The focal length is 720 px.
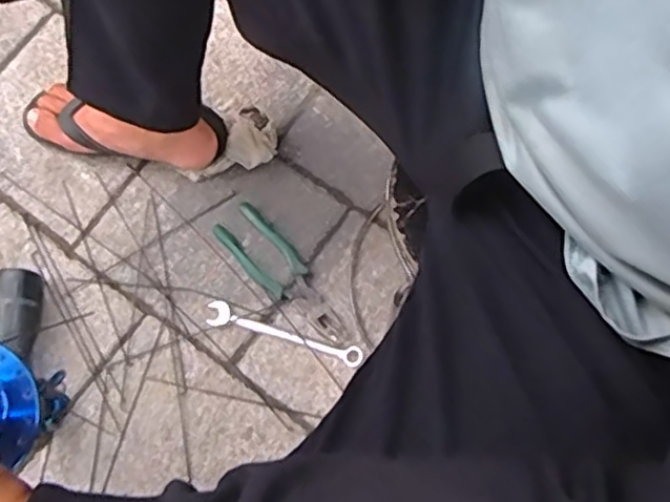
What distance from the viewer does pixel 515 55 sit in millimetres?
335

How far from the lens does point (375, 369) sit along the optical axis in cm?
40.7

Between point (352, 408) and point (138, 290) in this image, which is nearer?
point (352, 408)

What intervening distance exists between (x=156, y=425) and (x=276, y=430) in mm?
139

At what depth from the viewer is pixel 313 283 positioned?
0.857 metres

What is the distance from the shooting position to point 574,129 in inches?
12.56

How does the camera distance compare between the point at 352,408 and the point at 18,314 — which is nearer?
the point at 352,408

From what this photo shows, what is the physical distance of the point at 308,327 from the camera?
84.4cm

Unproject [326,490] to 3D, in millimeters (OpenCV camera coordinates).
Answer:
(-3, 92, 272)

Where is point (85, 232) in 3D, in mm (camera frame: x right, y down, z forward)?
(-314, -23, 890)

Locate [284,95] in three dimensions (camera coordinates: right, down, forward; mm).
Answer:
(-67, -203, 935)

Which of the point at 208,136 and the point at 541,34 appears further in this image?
the point at 208,136

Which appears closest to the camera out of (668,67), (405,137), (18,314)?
(668,67)

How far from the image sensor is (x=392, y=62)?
470mm

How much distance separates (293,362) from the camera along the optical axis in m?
0.833

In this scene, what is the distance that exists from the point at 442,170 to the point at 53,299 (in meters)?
0.576

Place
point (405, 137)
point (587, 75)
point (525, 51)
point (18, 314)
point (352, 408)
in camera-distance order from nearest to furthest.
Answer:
point (587, 75)
point (525, 51)
point (352, 408)
point (405, 137)
point (18, 314)

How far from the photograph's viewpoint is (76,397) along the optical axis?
2.689ft

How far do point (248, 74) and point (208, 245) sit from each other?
0.239 meters

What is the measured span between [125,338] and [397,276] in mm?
334

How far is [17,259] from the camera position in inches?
34.42

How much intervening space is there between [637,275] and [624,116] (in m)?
0.096

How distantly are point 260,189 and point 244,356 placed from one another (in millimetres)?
210
